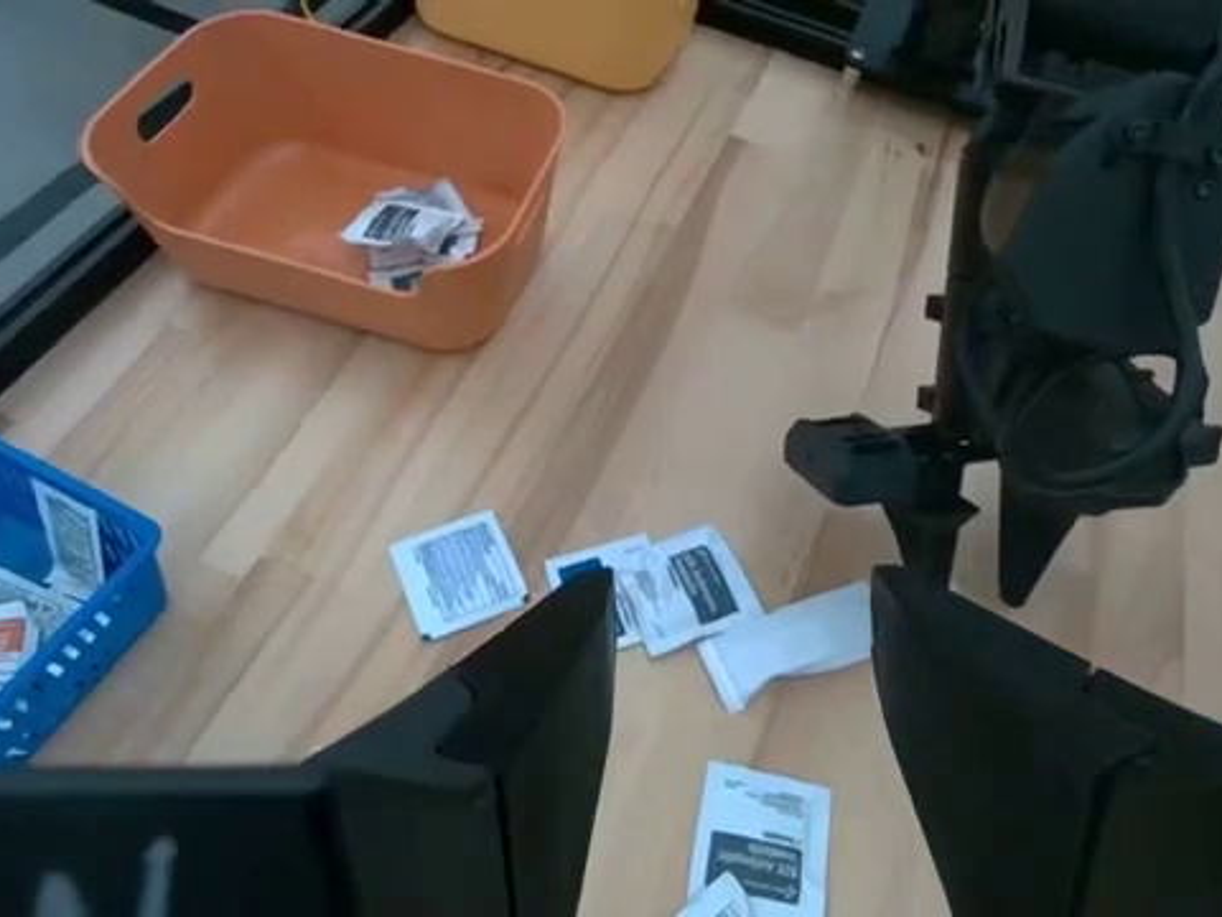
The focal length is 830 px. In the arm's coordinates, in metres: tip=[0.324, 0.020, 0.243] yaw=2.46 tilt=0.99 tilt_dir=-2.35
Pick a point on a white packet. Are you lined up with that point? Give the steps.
White packet: pixel (805, 638)
Spot straight below the gripper: (605, 907)
Gap right in the picture ≈ 0.085 m
Gap up in the picture ≈ 0.108 m
Picture right, in the arm's axes = (cos(yaw), sin(yaw)) = (cos(2.46), sin(2.46)) = (-0.777, 0.630)
Picture up, in the arm's axes = (-sin(yaw), cos(yaw)) = (-0.630, -0.777)
Move = gap right × picture right + gap up × picture up = 0.085 × (-0.777, 0.630) + 0.108 × (-0.630, -0.777) = (-0.134, -0.030) m
Goal = tip + move = (0.324, 0.020) + (-0.134, -0.030) = (0.190, -0.010) m
Length of the move = √((-0.134)² + (-0.030)²) = 0.137 m
Lined up (within 0.02 m)? 0.137 ≥ 0.02, so no
